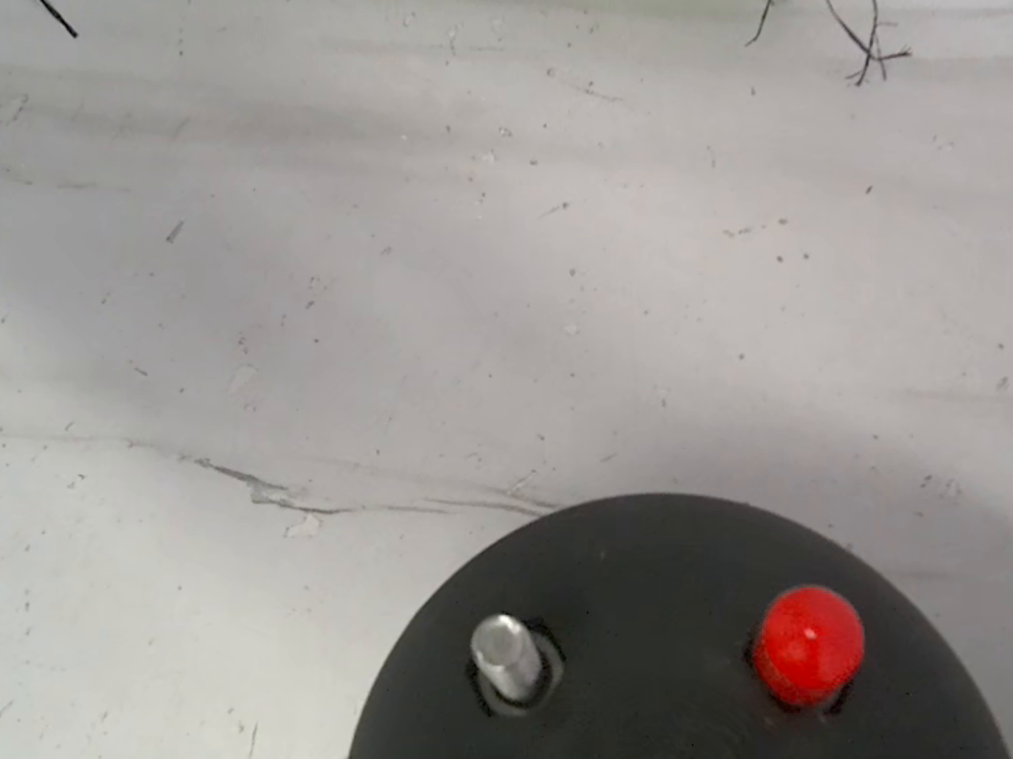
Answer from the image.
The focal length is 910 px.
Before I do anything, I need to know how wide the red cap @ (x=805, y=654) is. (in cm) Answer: 1.4 centimetres
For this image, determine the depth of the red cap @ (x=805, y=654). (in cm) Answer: 11.3 centimetres
